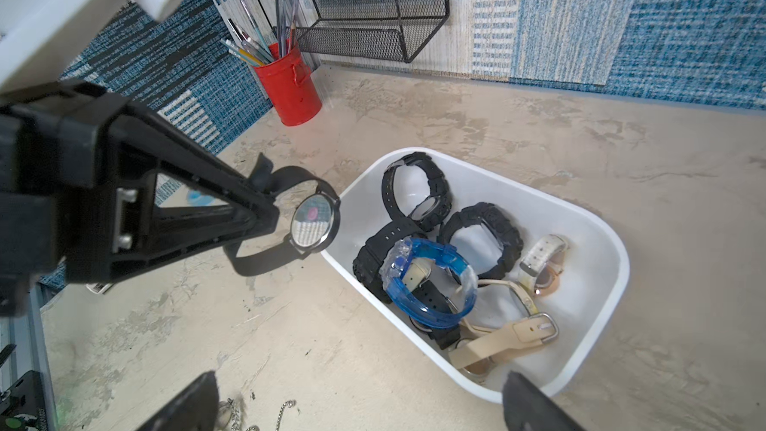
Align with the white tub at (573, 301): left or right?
right
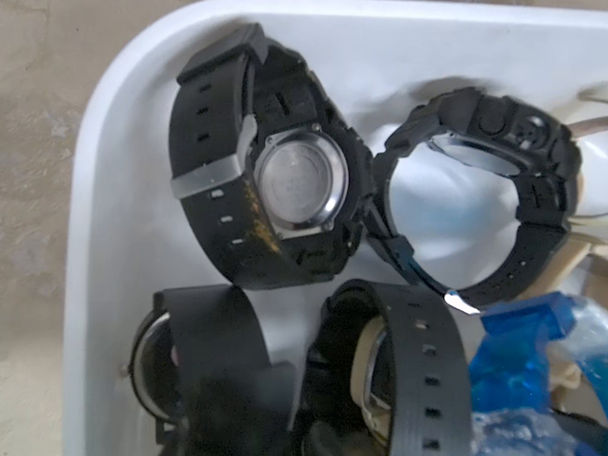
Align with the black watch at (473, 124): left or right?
right
